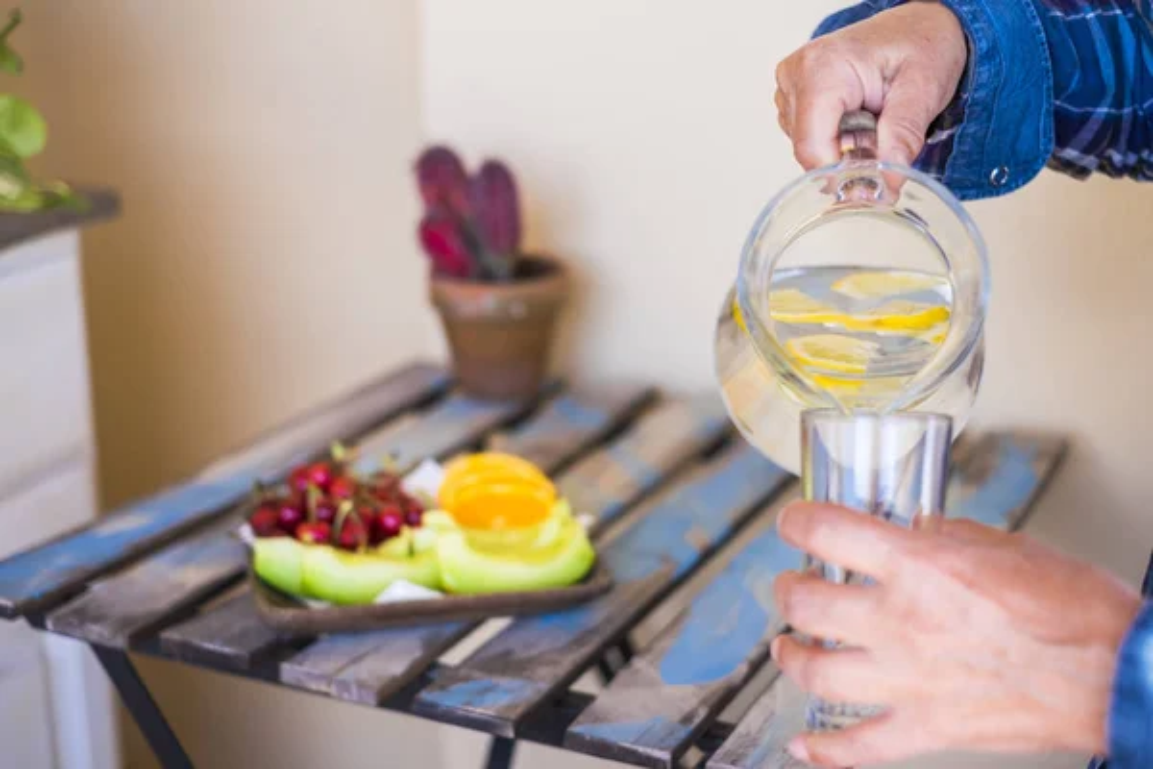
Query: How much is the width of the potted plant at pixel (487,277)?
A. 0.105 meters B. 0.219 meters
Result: A
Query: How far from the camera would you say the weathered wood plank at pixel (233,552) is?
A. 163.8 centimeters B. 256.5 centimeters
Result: A
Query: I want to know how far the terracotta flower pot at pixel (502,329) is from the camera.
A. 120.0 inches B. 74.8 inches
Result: B
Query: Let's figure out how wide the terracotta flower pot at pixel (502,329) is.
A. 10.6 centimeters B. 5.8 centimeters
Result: A
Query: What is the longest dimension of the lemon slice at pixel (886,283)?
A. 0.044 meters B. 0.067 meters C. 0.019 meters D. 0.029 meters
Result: B
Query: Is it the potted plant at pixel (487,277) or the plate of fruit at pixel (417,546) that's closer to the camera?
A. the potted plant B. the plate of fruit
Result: B
